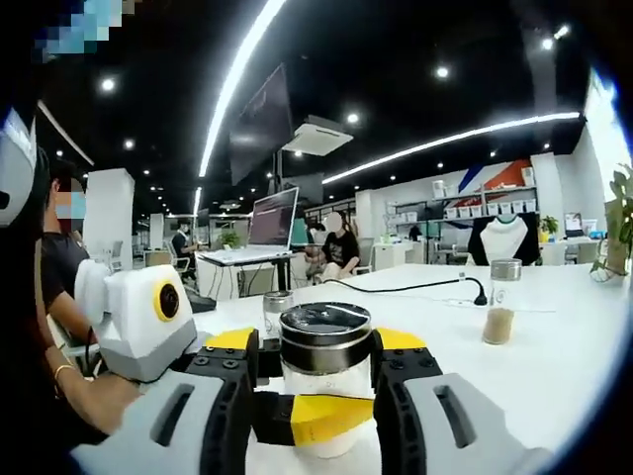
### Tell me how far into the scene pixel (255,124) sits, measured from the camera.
0.78 m.

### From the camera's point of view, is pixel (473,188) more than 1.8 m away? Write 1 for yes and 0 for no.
1

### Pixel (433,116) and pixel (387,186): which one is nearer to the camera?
Pixel (433,116).

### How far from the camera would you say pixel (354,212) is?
6.02 m.

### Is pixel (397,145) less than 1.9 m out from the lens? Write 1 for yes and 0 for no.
0

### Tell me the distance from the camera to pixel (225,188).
5.38 m.

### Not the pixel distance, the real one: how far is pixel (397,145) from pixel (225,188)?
4.56 m.

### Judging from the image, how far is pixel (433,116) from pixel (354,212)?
3.65 m.

